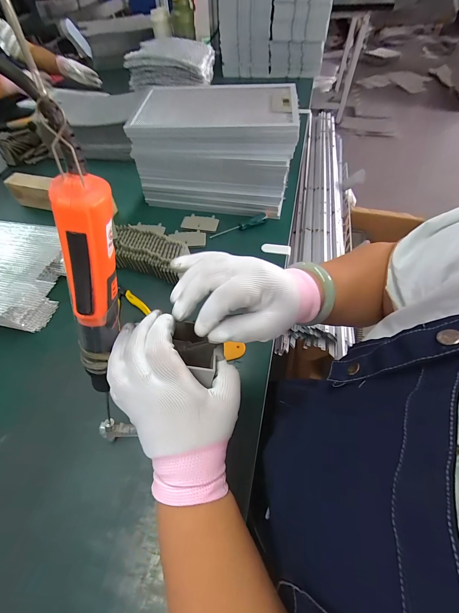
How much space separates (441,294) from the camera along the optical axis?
21.4 cm

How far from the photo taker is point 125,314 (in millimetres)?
474

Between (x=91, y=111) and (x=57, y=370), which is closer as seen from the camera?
(x=57, y=370)

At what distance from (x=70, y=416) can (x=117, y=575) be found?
20.6 cm

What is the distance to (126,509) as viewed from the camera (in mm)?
312

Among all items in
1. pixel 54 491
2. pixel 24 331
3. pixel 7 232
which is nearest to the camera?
pixel 54 491

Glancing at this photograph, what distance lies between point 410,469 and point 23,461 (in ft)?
1.508

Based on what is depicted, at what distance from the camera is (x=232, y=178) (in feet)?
1.856

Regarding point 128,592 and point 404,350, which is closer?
point 404,350

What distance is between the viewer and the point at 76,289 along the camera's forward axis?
0.598ft

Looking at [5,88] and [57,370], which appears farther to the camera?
[5,88]

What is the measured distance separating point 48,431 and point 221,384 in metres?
0.321

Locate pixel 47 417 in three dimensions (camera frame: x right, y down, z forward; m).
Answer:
(-0.278, 0.170, 0.376)

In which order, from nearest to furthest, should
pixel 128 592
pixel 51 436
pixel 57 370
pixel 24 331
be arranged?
pixel 128 592 < pixel 51 436 < pixel 57 370 < pixel 24 331

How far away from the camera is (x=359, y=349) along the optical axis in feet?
0.924

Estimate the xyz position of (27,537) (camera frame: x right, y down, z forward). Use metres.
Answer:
(-0.249, 0.285, 0.296)

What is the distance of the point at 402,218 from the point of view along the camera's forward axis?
923 mm

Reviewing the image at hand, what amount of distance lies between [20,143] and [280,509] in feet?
3.746

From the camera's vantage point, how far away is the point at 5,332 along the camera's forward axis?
17.66 inches

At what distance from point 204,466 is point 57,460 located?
286mm

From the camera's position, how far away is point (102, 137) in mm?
785

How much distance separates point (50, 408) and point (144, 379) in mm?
298

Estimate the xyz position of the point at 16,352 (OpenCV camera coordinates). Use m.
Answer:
(-0.364, 0.079, 0.423)
